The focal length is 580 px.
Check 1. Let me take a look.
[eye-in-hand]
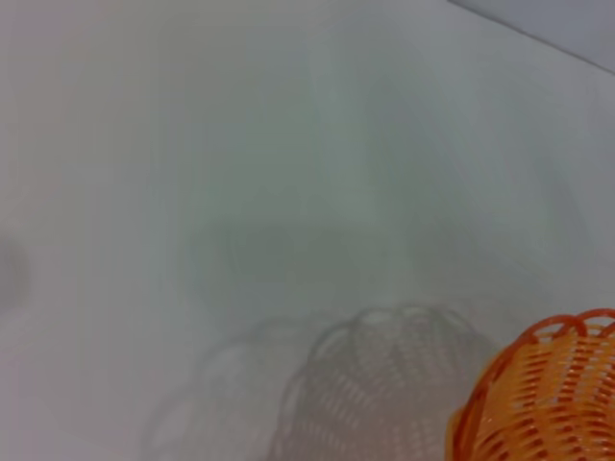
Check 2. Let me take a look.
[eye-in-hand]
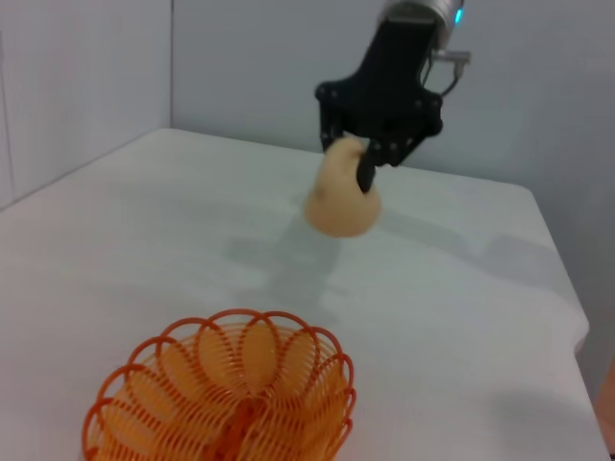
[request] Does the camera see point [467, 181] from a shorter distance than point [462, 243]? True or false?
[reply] false
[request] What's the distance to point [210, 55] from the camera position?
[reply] around 899 millimeters
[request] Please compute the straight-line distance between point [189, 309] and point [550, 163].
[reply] around 603 millimeters
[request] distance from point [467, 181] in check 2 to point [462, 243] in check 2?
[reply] around 238 millimeters
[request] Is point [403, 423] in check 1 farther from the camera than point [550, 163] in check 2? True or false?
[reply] false
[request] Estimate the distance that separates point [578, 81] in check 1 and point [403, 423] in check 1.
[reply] around 446 millimeters
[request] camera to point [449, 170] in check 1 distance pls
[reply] around 377 millimeters
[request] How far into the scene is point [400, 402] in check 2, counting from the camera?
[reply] around 412 millimeters
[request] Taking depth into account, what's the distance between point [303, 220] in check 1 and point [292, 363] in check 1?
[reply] around 69 millimeters
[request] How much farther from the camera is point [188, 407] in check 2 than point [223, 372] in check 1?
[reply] 130 millimeters
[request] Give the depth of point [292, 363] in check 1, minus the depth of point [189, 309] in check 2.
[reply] -239 millimeters
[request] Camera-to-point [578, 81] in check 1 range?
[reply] around 578 millimeters
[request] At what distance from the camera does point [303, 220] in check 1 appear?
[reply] around 279 millimeters
